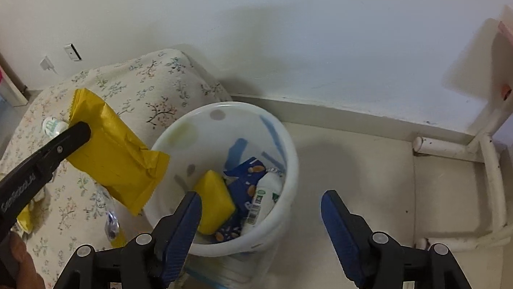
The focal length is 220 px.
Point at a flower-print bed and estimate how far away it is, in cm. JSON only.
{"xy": [145, 85], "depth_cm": 31.3}
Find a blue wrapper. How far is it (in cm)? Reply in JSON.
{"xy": [241, 176], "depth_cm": 34.4}
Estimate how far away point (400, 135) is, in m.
0.530
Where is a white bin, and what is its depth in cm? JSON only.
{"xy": [290, 151], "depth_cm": 22.9}
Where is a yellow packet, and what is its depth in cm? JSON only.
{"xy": [214, 205], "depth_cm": 28.3}
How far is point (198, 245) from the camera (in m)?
0.189
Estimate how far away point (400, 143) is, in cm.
53.9
